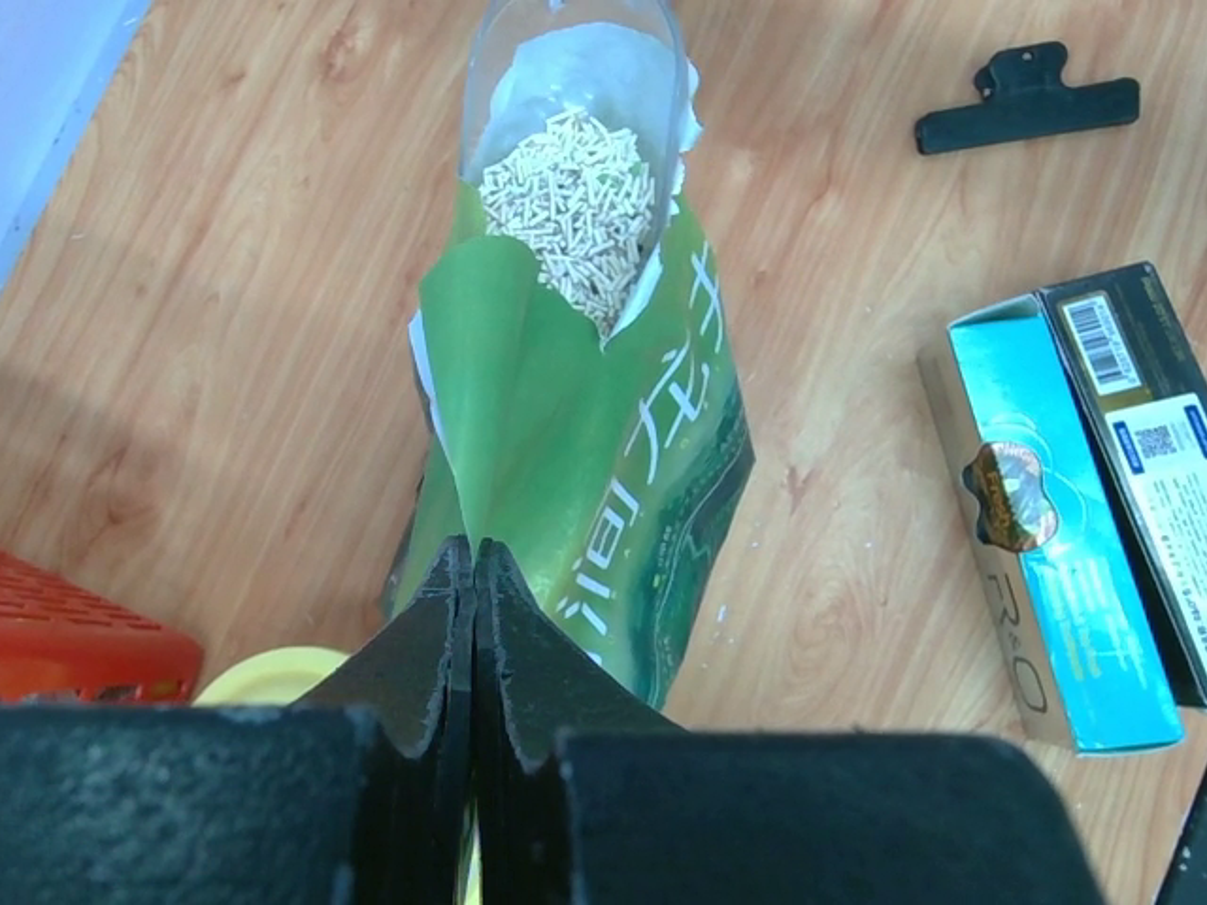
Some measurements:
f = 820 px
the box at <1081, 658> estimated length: 0.189 m
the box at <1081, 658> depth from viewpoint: 0.330 m
